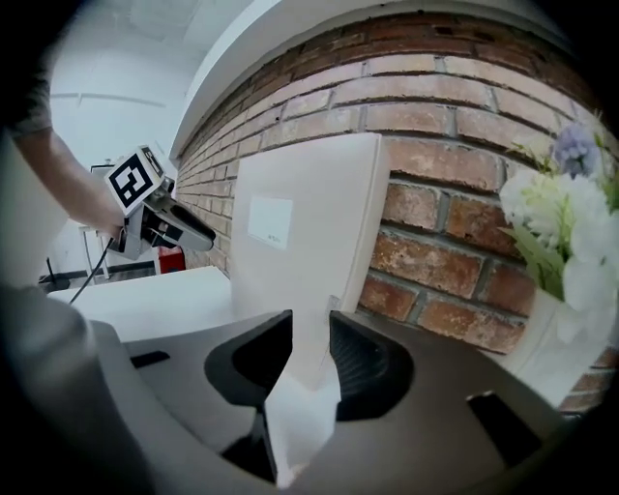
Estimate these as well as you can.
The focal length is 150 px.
Query: What depth does the camera see the spot at pixel (340, 357) at?
A. 0.094 m B. 0.433 m C. 0.157 m D. 0.260 m
Result: A
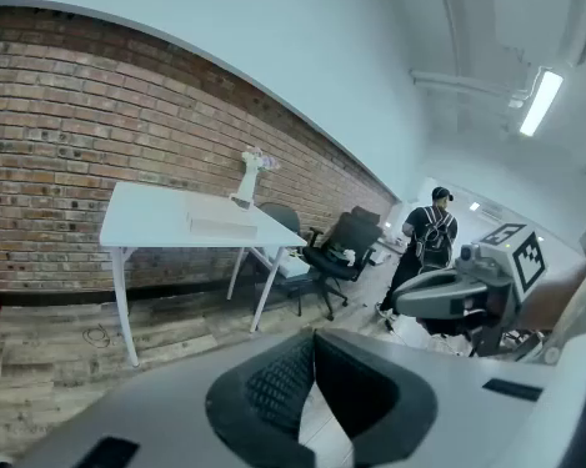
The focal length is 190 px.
Query: What depth does the camera see the spot at pixel (360, 306) at?
A. 2.055 m B. 1.231 m
Result: A
